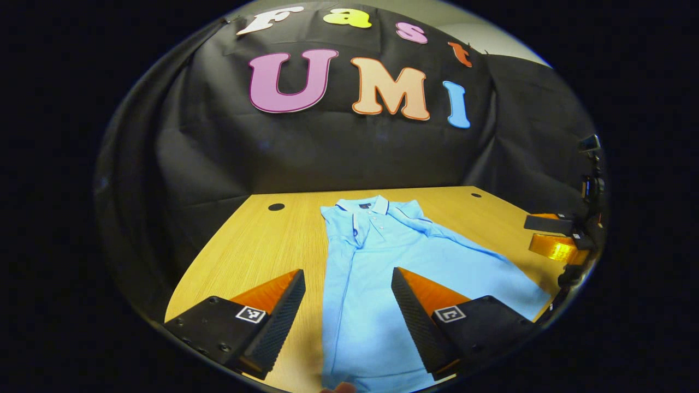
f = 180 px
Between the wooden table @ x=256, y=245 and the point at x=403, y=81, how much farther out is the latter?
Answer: 19.3 centimetres.
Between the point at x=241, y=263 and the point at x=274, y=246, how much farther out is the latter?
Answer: 6.3 centimetres.
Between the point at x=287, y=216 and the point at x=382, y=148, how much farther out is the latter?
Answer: 15.9 centimetres.
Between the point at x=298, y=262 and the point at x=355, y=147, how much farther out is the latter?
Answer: 31.3 centimetres.
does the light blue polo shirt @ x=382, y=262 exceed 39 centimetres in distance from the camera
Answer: Nope.
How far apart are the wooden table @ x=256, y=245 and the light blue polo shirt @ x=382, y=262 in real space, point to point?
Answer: 25.3 centimetres.
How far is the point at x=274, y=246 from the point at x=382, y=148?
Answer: 51.6 centimetres.
